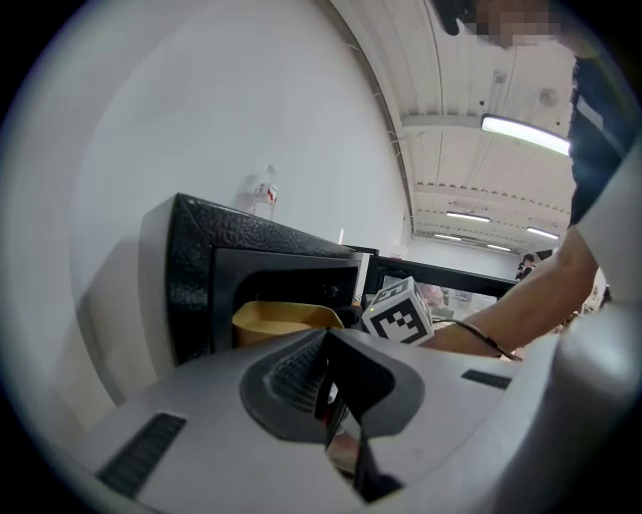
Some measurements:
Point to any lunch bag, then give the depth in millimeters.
not in the image
